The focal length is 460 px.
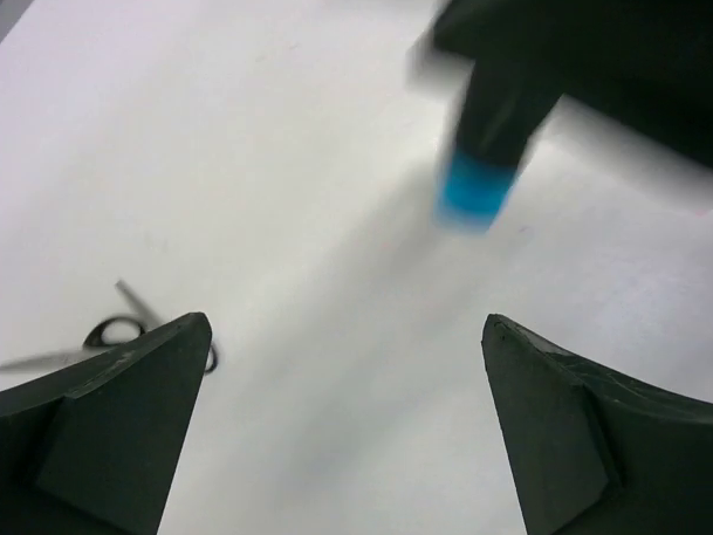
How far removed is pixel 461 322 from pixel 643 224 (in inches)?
6.23

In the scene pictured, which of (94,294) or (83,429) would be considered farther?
(94,294)

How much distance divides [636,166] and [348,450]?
12.84 inches

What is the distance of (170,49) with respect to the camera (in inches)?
15.14

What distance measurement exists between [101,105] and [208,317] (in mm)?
206

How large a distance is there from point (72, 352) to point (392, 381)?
29.5 centimetres

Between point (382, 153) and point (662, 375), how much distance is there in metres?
0.28

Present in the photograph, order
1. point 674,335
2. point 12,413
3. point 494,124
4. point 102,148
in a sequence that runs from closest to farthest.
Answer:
point 12,413 → point 494,124 → point 674,335 → point 102,148

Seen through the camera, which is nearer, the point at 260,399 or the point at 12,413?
the point at 12,413

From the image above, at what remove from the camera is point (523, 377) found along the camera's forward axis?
0.11 meters

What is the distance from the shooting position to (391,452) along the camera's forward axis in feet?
1.27

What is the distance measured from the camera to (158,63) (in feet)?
1.27

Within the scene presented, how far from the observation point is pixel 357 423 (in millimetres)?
390

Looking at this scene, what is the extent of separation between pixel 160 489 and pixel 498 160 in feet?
0.44

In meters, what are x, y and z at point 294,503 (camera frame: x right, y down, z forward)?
(-0.055, 0.211, 0.404)

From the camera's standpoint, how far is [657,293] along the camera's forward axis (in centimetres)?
35.0

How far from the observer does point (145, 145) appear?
0.39m

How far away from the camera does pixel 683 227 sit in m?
0.34

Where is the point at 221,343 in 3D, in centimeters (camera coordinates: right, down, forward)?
(-11.8, 6.7, 40.0)

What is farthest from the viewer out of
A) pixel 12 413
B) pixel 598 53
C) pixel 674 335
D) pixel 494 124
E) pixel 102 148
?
pixel 102 148

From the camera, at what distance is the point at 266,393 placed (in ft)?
1.31

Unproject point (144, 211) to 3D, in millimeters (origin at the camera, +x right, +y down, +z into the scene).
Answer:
(-185, -49, 400)

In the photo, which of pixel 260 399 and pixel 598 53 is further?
pixel 260 399
